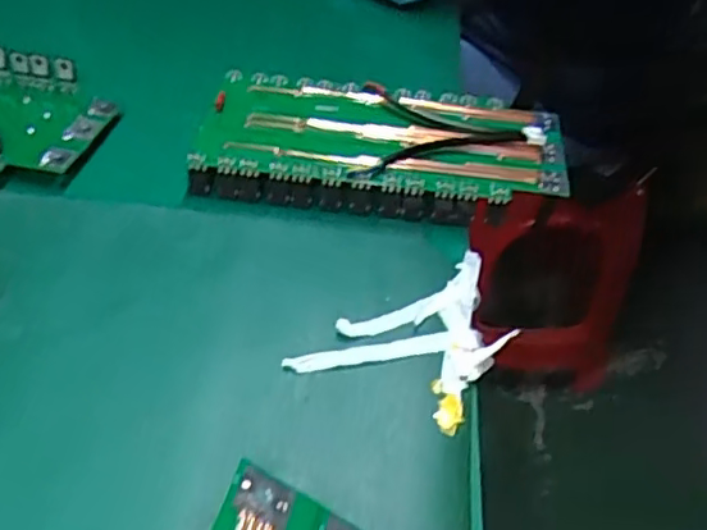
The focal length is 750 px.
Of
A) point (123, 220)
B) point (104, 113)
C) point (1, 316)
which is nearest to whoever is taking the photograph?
point (1, 316)

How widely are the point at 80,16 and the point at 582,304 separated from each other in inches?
41.50

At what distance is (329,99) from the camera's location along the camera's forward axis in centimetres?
62.3

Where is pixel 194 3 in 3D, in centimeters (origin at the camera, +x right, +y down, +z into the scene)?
(-23.7, -39.0, 111.0)

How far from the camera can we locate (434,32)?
0.897 m

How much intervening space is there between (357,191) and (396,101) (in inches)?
4.02

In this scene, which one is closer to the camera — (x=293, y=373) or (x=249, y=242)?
(x=293, y=373)

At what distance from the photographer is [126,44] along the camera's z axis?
1.169 metres

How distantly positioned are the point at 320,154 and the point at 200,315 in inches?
6.34

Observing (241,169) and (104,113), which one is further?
(104,113)

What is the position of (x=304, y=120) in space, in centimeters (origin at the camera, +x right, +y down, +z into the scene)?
(-3.9, -11.4, 59.0)

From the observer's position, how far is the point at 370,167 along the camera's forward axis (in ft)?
1.817

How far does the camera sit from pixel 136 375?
1.435ft

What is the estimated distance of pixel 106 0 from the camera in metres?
1.135

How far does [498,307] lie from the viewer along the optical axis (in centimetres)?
150.5

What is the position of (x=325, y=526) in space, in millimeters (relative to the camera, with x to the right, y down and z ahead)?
(-11, 109, 311)

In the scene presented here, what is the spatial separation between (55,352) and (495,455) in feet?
2.986

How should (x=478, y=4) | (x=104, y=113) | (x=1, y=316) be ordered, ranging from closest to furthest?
(x=1, y=316) < (x=104, y=113) < (x=478, y=4)

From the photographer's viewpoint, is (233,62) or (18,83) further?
(233,62)

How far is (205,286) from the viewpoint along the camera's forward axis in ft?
1.636

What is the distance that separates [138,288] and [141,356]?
56 millimetres

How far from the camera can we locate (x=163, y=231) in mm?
531

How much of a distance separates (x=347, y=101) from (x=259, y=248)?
0.164m
